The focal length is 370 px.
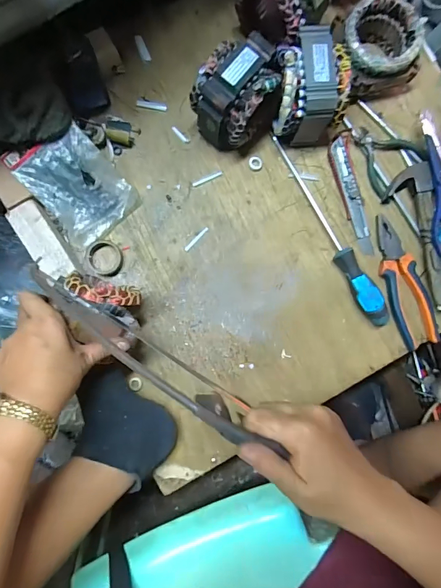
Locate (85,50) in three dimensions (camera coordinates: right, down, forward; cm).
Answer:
(-15.8, -28.5, 43.4)

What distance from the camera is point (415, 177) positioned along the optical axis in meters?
0.510

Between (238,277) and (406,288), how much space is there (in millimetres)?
237

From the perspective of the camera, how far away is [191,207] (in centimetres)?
51.6

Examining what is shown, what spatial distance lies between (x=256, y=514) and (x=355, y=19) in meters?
0.622

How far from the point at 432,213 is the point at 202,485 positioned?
26.72 inches

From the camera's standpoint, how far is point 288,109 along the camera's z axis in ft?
1.470

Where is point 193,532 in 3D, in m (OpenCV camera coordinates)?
(-0.032, 0.276, 0.429)

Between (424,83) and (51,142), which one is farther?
(424,83)

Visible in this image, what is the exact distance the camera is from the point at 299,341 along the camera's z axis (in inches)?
20.43

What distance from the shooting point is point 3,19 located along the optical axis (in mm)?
448

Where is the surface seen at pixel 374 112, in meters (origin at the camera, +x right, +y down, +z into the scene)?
(0.220, -0.259, 0.530)

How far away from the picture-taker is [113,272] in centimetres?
50.2

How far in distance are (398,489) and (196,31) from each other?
605 mm

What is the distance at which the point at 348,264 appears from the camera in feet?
1.638

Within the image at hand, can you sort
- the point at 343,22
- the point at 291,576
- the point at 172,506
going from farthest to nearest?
the point at 172,506 → the point at 343,22 → the point at 291,576

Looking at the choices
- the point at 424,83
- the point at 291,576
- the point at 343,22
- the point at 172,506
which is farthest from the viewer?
the point at 172,506

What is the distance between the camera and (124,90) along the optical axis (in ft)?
1.697

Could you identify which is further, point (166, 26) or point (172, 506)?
point (172, 506)

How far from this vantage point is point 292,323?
0.518 m

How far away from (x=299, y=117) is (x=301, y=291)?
0.224 meters

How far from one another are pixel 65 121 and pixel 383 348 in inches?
20.18

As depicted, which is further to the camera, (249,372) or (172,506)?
(172,506)
